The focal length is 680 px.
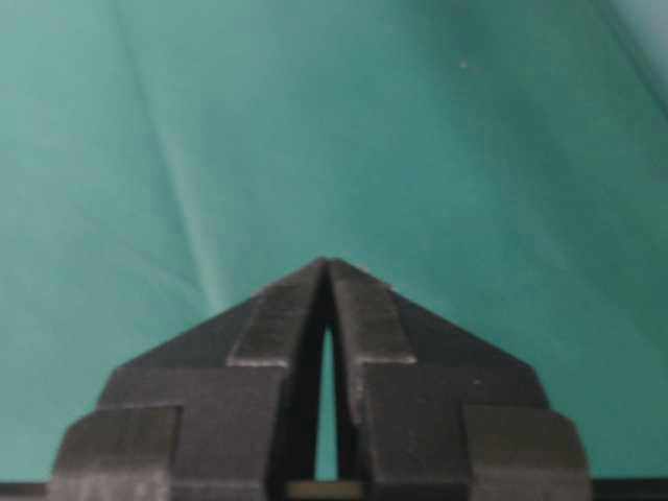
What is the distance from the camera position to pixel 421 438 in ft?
0.23

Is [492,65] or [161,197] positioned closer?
[161,197]

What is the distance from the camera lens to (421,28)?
30.9 centimetres

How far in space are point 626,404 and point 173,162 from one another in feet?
0.62

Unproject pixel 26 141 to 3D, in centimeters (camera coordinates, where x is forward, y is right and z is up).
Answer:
(25.3, -11.3, 4.4)

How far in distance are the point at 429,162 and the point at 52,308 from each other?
0.503ft

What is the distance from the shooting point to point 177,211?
250 millimetres

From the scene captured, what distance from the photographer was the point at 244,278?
0.796 ft

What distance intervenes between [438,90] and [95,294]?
166mm

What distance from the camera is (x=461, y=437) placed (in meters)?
0.07

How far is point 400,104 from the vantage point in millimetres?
288

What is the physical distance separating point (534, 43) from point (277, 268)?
170 mm

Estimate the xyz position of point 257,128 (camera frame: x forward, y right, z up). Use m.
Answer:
(0.272, -0.029, 0.053)

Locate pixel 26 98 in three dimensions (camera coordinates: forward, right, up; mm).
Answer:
(262, -117, 62)

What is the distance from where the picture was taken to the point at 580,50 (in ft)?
1.05

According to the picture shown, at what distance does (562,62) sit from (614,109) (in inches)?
1.28

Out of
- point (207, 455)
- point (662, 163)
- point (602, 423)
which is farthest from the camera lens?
point (662, 163)

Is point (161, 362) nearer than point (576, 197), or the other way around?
point (161, 362)

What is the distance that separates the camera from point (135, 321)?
0.23 m

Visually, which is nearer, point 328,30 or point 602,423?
point 602,423

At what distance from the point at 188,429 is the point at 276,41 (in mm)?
250

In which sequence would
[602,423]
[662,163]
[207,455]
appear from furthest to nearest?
[662,163], [602,423], [207,455]

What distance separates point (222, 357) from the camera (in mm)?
86
